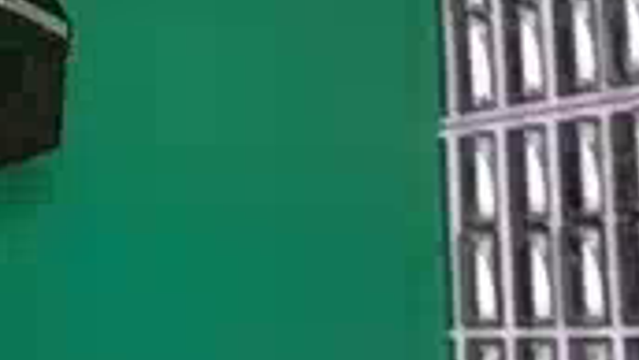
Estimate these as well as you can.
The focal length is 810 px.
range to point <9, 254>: 33.8 centimeters
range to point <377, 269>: 54.9 centimeters
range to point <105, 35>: 39.4 centimeters
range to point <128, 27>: 40.3 centimeters
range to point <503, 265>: 59.6 centimeters
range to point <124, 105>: 39.5 centimeters
